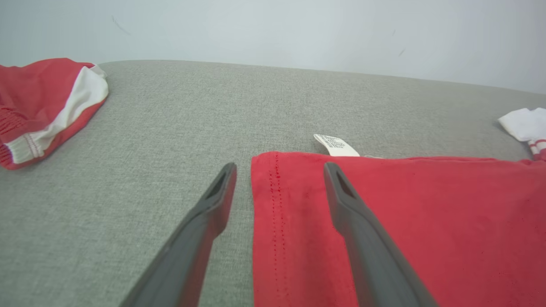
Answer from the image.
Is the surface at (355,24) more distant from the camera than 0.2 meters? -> Yes.
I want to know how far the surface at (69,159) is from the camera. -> 0.172 meters.
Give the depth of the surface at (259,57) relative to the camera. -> 0.483 meters.
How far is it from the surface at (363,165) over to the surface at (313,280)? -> 0.089 meters.
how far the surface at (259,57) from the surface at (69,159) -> 0.402 meters.
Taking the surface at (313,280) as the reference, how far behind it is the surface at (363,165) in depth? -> 0.047 meters.
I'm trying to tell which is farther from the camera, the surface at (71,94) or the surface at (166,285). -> The surface at (71,94).
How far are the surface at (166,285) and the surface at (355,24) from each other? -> 0.524 meters.
